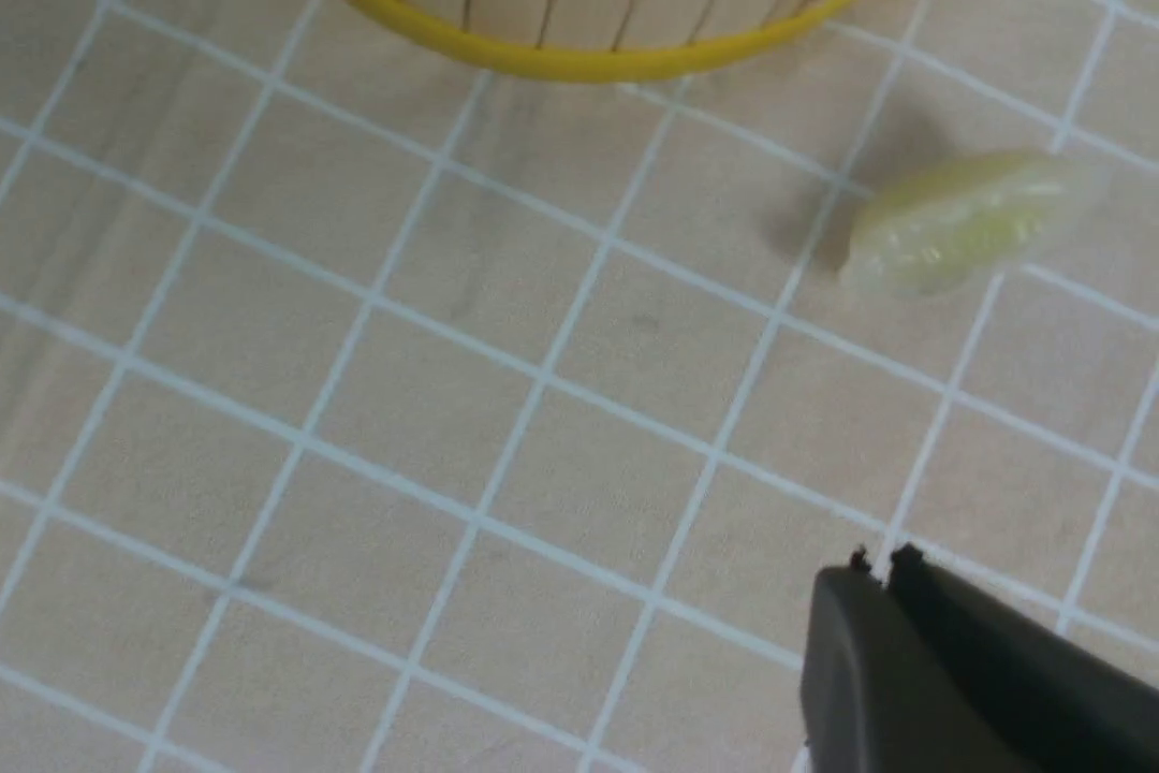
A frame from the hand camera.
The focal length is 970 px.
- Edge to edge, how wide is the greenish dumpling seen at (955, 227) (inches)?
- about 1.2 inches
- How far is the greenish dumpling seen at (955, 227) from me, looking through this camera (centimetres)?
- about 24.4 centimetres
